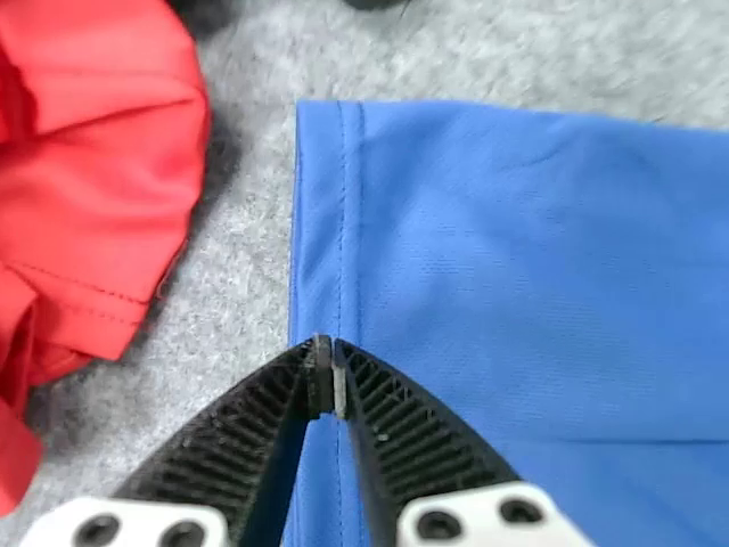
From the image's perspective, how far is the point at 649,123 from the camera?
0.16 m

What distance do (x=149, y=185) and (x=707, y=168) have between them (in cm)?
16.4

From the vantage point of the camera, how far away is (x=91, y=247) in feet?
0.46

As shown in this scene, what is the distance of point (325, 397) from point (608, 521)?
0.335 ft

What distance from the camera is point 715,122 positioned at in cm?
15.9

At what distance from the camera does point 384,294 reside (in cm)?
15.6

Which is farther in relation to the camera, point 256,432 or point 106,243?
point 106,243

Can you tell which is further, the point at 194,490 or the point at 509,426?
the point at 509,426

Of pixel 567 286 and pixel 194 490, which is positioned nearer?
pixel 194 490

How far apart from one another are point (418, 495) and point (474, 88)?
12.1 cm

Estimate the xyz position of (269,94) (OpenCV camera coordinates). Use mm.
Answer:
(-24, -52, 156)

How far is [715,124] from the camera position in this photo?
15.9 cm

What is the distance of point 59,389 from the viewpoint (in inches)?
6.10

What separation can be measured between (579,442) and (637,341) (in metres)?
0.04

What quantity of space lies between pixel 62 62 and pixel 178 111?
0.03 meters

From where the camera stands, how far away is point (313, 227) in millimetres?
153

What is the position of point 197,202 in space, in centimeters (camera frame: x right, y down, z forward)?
(-4.6, -1.9, 15.5)

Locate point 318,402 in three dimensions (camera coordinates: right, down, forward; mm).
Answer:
(-7, 31, 119)

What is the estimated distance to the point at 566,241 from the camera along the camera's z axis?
6.20 inches

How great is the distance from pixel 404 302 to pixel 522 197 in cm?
4.8

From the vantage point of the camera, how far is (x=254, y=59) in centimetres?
15.6
